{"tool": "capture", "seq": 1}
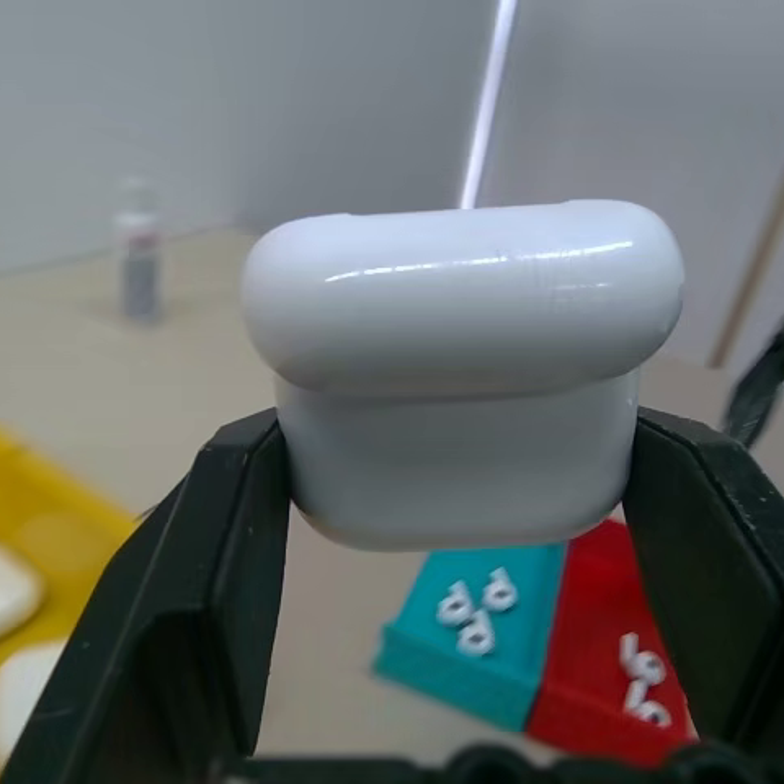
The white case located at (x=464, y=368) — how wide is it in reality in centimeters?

About 4.6 cm.

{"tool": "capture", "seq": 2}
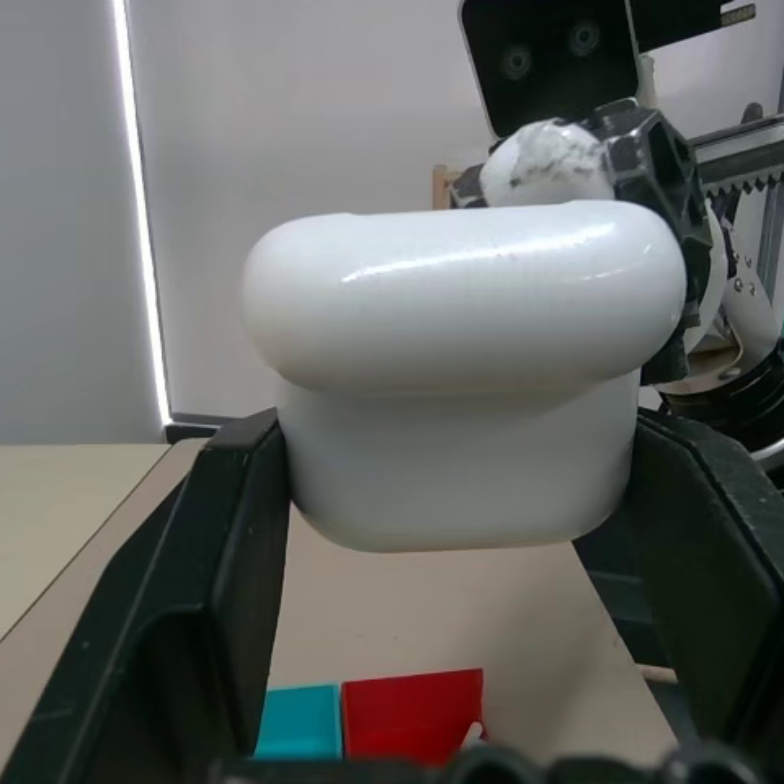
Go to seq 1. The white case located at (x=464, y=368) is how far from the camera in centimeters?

About 7.5 cm.

